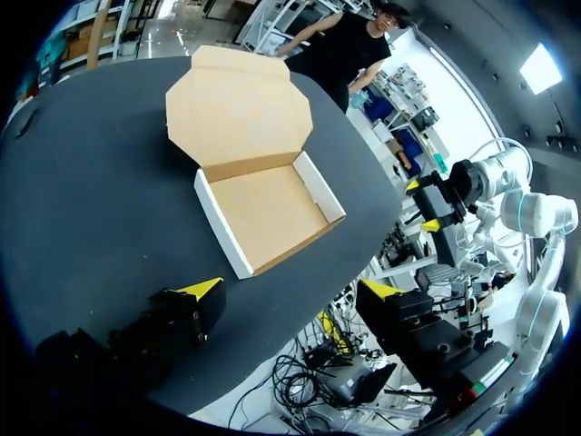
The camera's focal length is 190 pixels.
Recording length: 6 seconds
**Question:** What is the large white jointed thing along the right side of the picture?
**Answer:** It is a robot arm.

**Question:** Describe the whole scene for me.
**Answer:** An open, empty cardboard box sits on a dark table in a cluttered lab, with black and yellow gripper fingers at the bottom of the view. A person in dark clothes stands at the far side of the table. White robot arms are on the right, and there are loose cables below the table.

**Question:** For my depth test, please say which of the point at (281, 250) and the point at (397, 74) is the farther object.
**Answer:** point at (397, 74)

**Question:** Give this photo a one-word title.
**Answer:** Workshop

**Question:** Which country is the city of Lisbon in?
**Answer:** Portugal

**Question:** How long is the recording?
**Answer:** The recording is 6 seconds long.

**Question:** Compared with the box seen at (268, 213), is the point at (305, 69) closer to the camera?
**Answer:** nope

